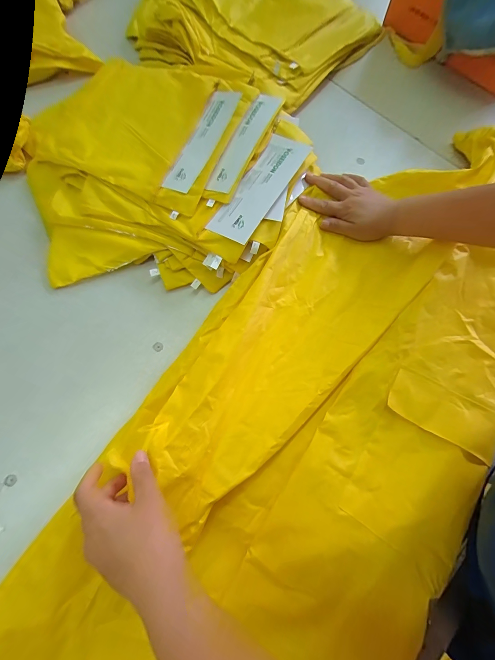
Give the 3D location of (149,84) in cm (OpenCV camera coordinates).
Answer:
(-17.3, -43.5, 50.0)

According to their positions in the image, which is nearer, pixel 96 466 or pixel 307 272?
pixel 96 466

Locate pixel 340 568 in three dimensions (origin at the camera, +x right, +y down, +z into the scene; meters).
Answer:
(0.102, 0.261, 0.308)

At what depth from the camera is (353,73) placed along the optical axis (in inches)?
24.05

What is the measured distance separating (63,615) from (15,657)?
0.05m

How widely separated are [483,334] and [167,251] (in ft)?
1.57

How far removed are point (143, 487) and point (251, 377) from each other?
16.8 centimetres

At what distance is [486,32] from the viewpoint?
0.54 m

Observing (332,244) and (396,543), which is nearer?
(396,543)

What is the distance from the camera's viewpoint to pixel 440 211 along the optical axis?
375 millimetres

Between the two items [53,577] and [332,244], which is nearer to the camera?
[53,577]

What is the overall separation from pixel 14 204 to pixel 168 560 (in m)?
0.55

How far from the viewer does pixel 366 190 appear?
0.46m

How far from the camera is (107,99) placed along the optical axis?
0.50 metres

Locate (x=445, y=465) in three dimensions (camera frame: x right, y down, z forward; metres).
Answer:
(0.243, 0.167, 0.345)

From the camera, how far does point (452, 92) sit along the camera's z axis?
624mm

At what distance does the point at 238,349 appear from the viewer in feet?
1.16

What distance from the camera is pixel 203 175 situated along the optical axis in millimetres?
435

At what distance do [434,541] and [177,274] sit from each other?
1.523 feet

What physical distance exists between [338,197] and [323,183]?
35mm

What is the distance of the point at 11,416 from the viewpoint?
0.38 meters

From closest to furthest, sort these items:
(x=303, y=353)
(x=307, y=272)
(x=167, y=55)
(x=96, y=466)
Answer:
1. (x=96, y=466)
2. (x=303, y=353)
3. (x=307, y=272)
4. (x=167, y=55)

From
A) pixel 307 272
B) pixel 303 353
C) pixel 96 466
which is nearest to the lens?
pixel 96 466
